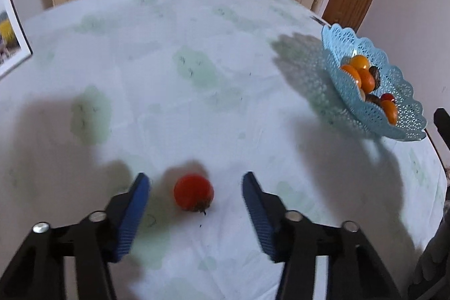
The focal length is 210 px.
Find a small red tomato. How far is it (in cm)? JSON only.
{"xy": [193, 192], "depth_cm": 12.8}
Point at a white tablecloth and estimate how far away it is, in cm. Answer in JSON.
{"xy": [164, 90], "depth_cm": 19.8}
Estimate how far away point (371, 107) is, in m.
0.147
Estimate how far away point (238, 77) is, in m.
0.218
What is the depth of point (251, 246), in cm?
12.5
